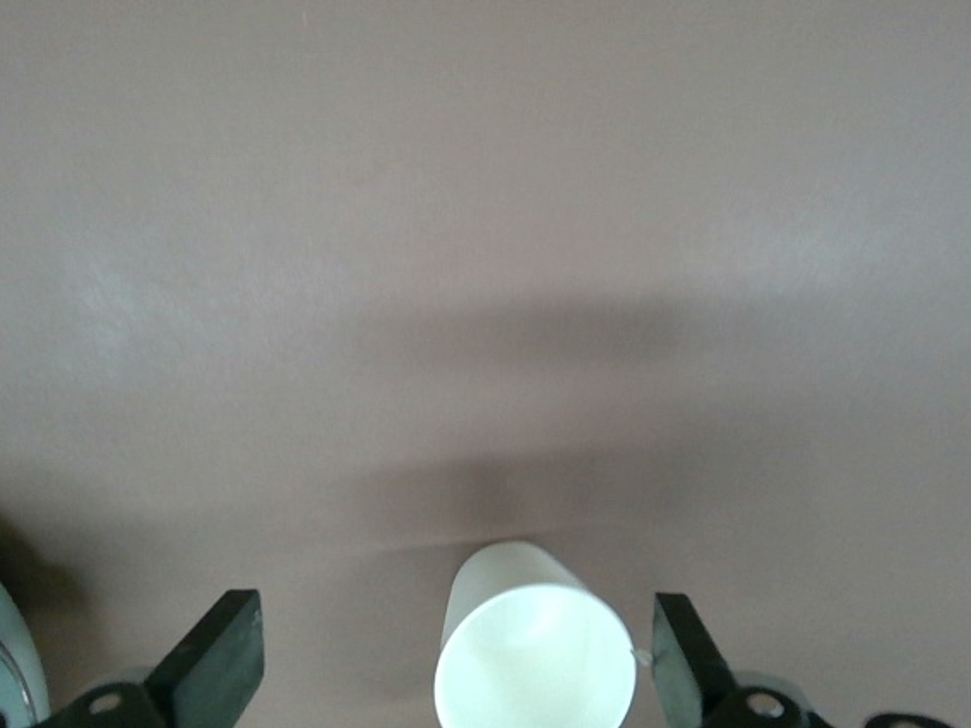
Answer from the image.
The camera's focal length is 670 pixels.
To line up with the cup at (533, 644), the gripper must shift right.
To bring the jaws onto the cup at (533, 644) vertically in the wrist view, the gripper should travel 8.3 cm down.
